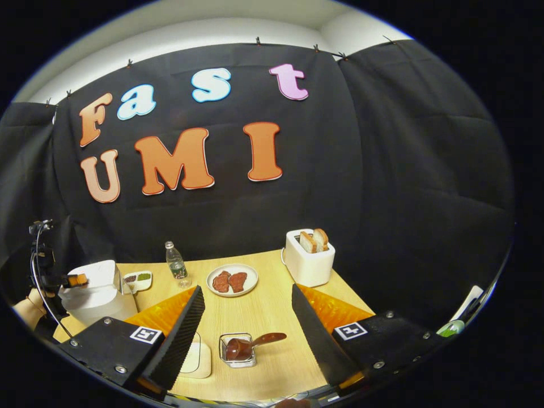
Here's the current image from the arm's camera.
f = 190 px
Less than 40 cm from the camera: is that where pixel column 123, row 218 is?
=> no
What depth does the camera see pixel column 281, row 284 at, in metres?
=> approx. 0.603 m
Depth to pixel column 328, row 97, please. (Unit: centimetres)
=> approx. 77.7 cm
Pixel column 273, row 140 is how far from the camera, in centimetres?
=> approx. 78.5 cm
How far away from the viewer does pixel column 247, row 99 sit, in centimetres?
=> approx. 70.2 cm
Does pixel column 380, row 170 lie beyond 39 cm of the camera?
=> yes
